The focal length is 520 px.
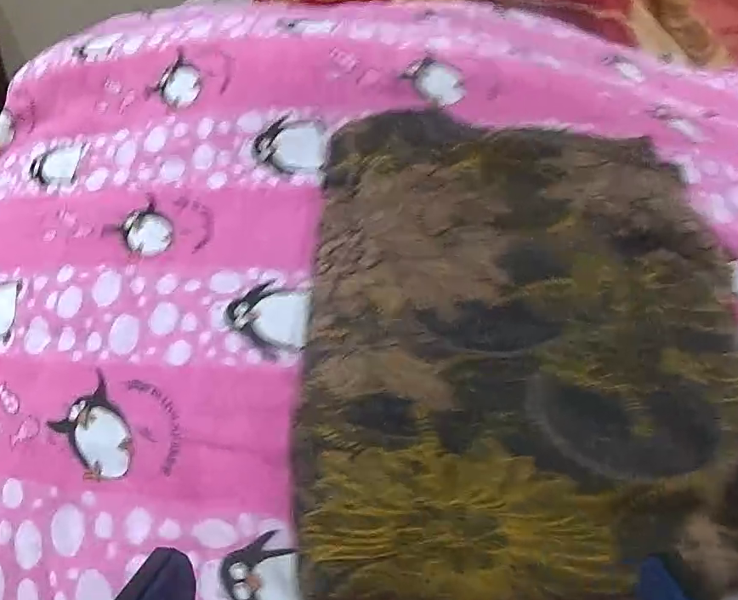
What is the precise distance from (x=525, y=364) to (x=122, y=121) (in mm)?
341

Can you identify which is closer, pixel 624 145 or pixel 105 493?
pixel 105 493

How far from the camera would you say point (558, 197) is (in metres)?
0.27

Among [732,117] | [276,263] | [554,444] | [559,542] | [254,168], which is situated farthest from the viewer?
[732,117]

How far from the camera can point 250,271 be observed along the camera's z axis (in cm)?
27.9

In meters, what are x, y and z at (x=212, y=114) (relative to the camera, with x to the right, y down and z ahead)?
(-0.111, -0.135, 0.345)

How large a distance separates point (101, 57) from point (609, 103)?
0.40 meters

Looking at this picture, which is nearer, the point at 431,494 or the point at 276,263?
the point at 431,494

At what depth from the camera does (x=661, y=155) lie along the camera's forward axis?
0.31 metres

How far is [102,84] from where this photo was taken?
14.29 inches

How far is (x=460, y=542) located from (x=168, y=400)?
5.73 inches

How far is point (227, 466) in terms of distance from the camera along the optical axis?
204 millimetres

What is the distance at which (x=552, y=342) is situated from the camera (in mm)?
207

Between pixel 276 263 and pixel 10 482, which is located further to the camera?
pixel 276 263

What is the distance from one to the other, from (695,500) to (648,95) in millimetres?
340

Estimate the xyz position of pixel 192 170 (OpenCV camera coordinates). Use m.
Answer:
(-0.119, -0.091, 0.334)

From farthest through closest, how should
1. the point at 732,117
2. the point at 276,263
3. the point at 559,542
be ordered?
the point at 732,117 > the point at 276,263 > the point at 559,542

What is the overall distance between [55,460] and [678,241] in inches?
12.88

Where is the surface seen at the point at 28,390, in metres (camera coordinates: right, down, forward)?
(-0.178, 0.037, 0.226)

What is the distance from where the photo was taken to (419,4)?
463mm

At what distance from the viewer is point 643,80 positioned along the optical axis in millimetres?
419

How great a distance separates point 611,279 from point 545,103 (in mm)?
166

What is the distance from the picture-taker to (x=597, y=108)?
0.33 m
